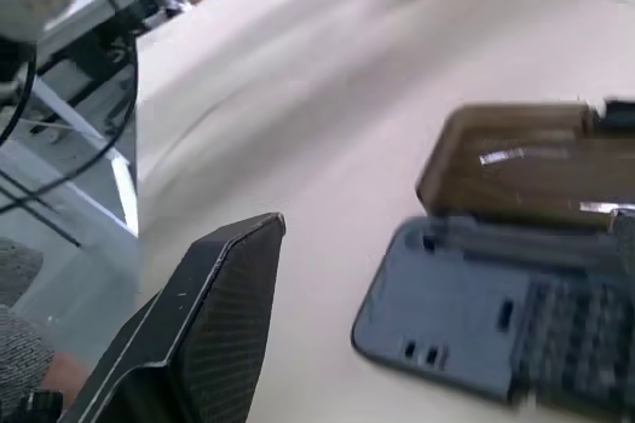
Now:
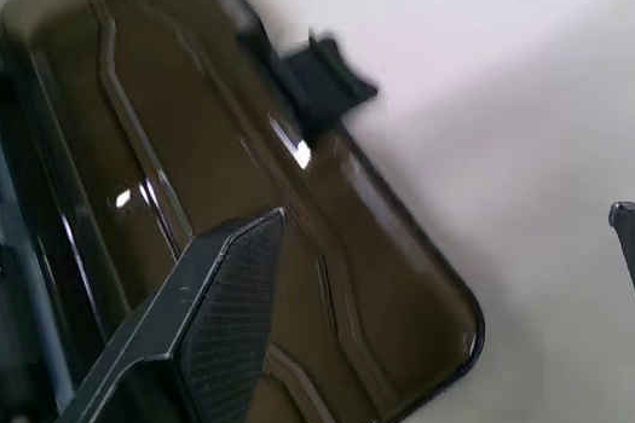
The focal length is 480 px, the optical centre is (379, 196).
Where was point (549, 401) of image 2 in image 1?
out of view
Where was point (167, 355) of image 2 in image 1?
on the gripper
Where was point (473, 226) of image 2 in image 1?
out of view
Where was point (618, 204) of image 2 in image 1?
on the gripper
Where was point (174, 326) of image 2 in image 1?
on the gripper
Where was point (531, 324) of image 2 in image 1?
out of view
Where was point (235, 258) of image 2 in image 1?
on the gripper
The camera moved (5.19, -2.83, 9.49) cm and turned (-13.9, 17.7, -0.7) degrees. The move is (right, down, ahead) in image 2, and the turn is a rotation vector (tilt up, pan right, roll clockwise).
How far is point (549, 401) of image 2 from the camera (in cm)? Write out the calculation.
Same point in image 1: out of view, so can't triangulate
Depth by eye ≈ 10.3 cm
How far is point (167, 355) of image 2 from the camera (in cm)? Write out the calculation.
Same point in image 1: it moves with the camera, so can't triangulate
Depth by eye ≈ 5.6 cm
